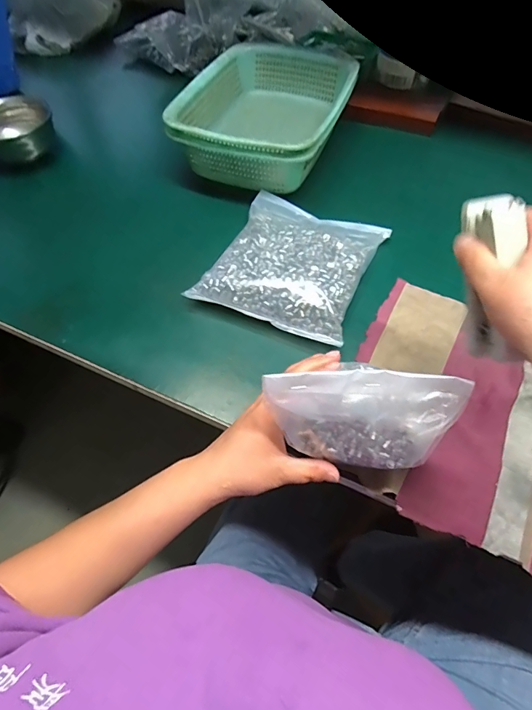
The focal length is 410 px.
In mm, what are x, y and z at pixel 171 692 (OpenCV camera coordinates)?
(-46, 163, 197)

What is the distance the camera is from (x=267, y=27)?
765mm

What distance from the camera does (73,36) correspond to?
0.794 metres

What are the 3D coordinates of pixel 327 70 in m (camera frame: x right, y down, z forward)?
(0.098, -0.452, 0.650)

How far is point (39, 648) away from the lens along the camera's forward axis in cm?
22.3

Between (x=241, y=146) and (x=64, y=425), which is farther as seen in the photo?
(x=64, y=425)

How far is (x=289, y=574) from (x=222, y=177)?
538 mm

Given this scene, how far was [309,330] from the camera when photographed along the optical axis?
449 mm

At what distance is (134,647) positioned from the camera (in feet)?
0.730

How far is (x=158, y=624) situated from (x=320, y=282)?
0.339 m

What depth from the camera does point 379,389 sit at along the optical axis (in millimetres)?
316

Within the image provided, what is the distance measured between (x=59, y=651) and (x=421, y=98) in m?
0.838

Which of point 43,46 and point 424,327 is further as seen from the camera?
point 43,46

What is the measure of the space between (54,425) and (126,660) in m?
1.072

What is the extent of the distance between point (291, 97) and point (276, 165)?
22.9 cm

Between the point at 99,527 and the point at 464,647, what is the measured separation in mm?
426

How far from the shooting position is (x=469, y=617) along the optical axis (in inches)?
19.41

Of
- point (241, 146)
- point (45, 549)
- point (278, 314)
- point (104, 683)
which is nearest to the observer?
point (104, 683)

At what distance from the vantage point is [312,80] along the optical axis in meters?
0.662

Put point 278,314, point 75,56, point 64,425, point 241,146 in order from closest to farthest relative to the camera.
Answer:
point 278,314
point 241,146
point 75,56
point 64,425

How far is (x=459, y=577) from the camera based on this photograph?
0.523 meters

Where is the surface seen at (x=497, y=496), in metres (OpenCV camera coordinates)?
(0.209, 0.128, 0.369)
